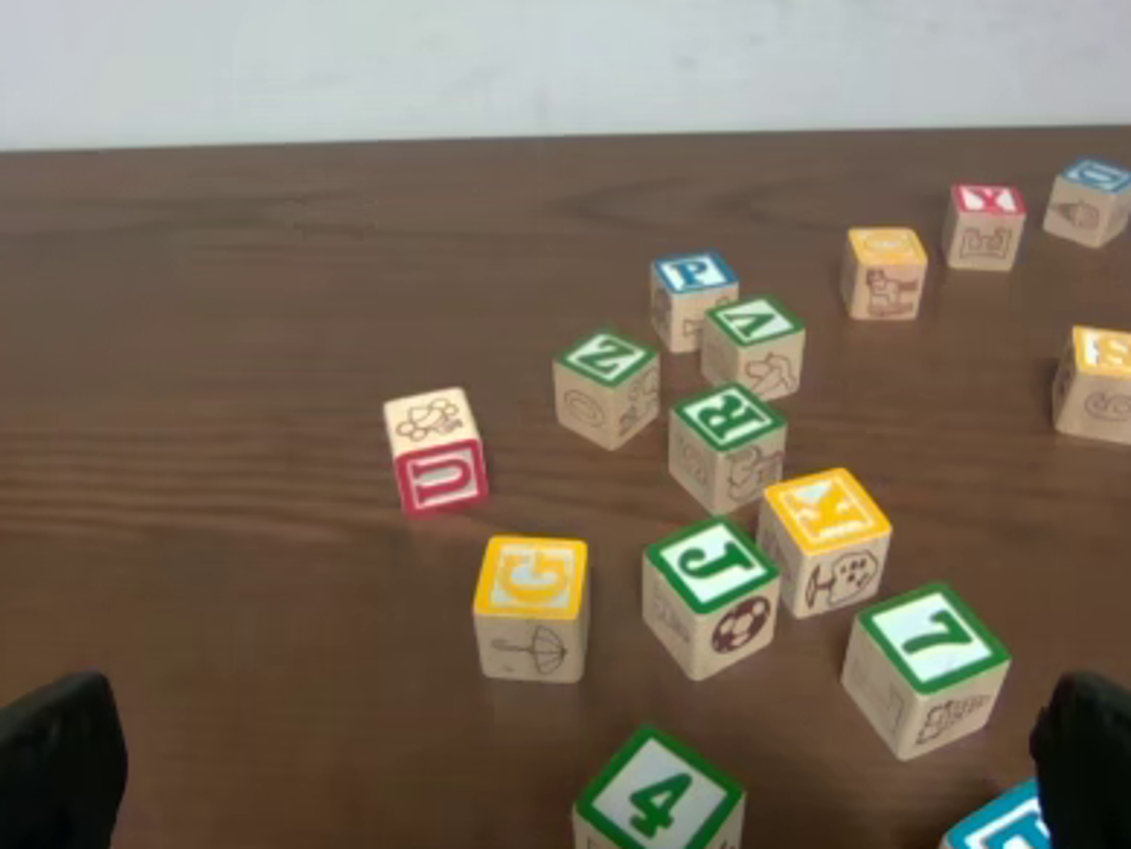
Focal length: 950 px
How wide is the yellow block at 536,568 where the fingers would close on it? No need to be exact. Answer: 3 centimetres
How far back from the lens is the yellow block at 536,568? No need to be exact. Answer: 28 centimetres
